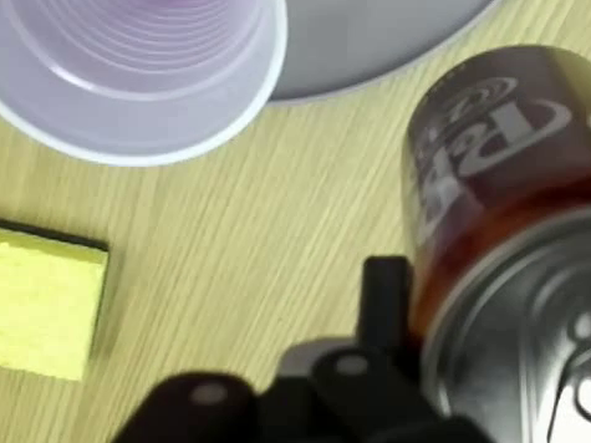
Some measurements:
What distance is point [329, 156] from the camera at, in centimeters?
40.6 centimeters.
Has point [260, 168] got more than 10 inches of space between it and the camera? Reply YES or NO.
YES.
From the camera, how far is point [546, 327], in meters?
0.127 meters.
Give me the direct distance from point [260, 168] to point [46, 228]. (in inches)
4.0 inches.
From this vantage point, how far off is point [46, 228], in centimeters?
42.9 centimeters.
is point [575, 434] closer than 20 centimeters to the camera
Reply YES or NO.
YES.
